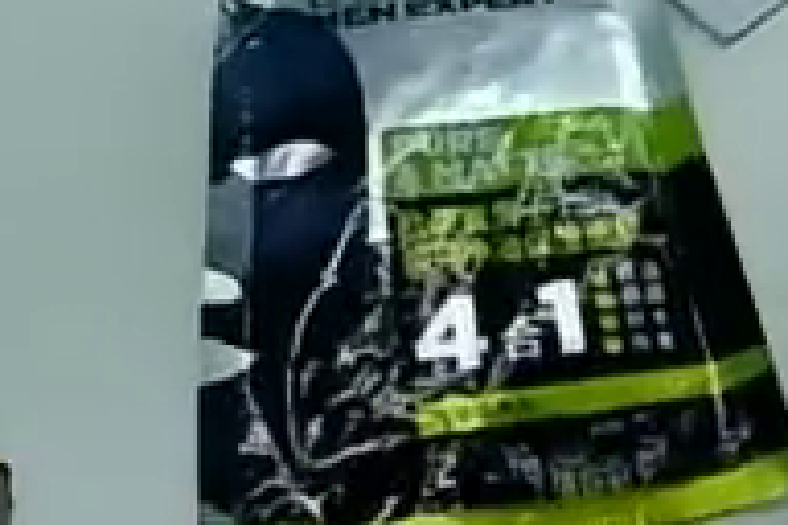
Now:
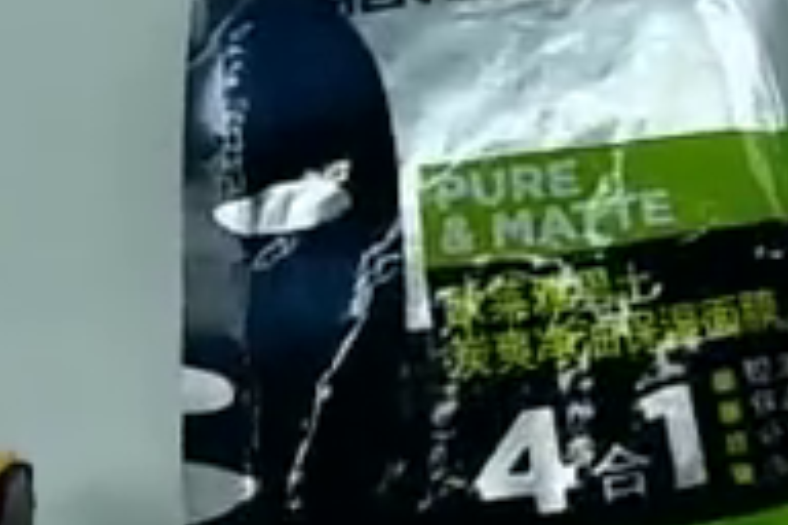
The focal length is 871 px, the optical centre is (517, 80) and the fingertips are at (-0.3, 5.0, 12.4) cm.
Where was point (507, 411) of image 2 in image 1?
[439, 298]
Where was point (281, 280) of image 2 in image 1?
[279, 212]
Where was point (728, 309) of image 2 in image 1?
[604, 228]
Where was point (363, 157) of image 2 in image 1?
[342, 125]
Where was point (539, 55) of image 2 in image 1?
[473, 54]
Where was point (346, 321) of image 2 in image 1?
[325, 239]
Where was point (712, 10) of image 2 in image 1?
[605, 24]
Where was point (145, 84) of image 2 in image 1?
[181, 78]
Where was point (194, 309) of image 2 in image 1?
[215, 229]
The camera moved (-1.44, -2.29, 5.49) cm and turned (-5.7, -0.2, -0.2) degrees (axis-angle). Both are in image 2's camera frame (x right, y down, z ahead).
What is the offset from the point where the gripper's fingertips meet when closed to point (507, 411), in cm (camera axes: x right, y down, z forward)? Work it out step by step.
Same point in image 1: (439, 298)
Lens distortion: large, but it has little effect on this depth
Corrected for the turn = (439, 298) rotated by (5.7, 0.2, 0.2) degrees = (443, 208)
Shift in y = 208 − 411 = -203 px
Pixels from centre = 208 − 80 = 128 px
Depth = (focal length × move down − pixels from centre × move ahead) / shift = (871 × (-2.29) − 128 × 5.49) / (-203) = (-1994.59 − 702.72) / (-203) = -2697.31 / (-203) = 13.3 cm
Right of the camera ≈ -0.2 cm
Down from the camera ≈ 5.3 cm
Offset = (right, down, depth) − fingertips = (-0.2, 5.3, 13.3) − (-0.3, 5.0, 12.4) = (0.1, 0.3, 0.9) cm
Between the fingers? maybe
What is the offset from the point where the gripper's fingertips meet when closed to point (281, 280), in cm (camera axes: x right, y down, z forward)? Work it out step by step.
Same point in image 1: (279, 212)
Lens distortion: small
Corrected for the turn = (279, 212) rotated by (5.7, 0.2, 0.2) degrees = (284, 123)
Shift in y = 123 − 280 = -157 px
Pixels from centre = 123 − 80 = 43 px
Depth = (focal length × move down − pixels from centre × move ahead) / shift = (871 × (-2.29) − 43 × 5.49) / (-157) = (-1994.59 − 236.07) / (-157) = -2230.66 / (-157) = 14.2 cm
Right of the camera ≈ -4.0 cm
Down from the camera ≈ 3.4 cm
Offset = (right, down, depth) − fingertips = (-4.0, 3.4, 14.2) − (-0.3, 5.0, 12.4) = (-3.7, -1.6, 1.8) cm
Between the fingers? no
